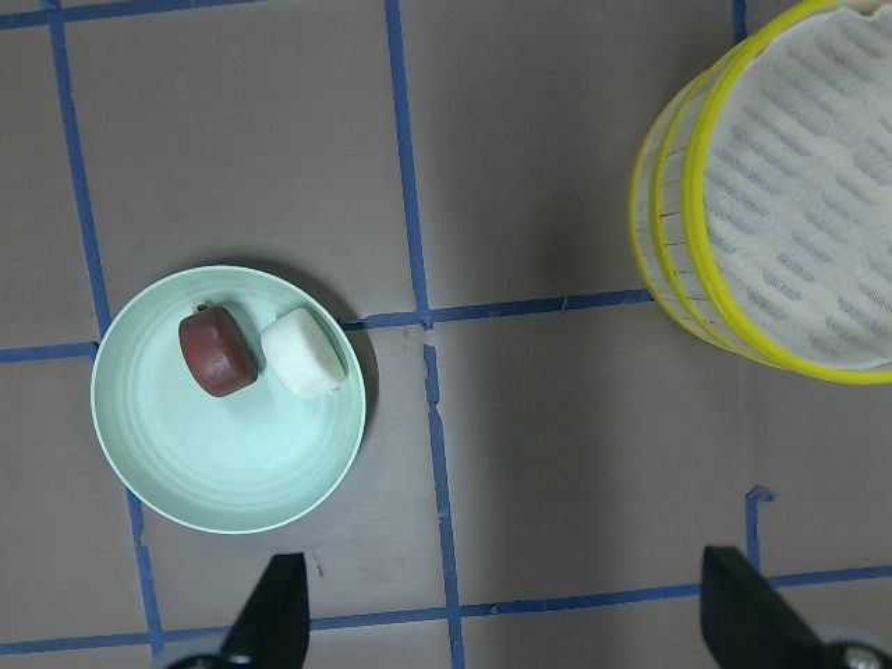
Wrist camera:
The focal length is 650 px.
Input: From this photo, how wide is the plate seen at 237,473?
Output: The estimated width of the plate seen at 237,473 is 0.198 m.
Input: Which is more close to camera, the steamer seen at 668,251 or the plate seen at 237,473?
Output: Checking the steamer seen at 668,251 against the plate seen at 237,473, the one with less depth is the steamer.
